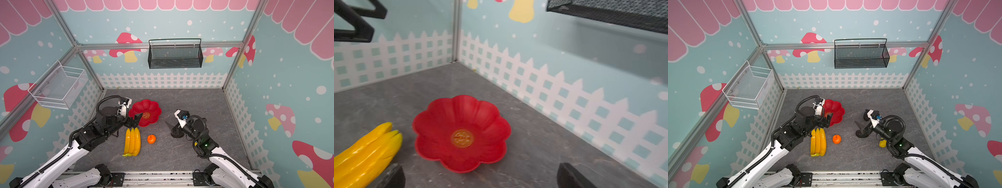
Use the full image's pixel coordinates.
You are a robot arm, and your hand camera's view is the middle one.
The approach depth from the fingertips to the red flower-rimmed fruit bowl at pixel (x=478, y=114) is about 0.354 meters.
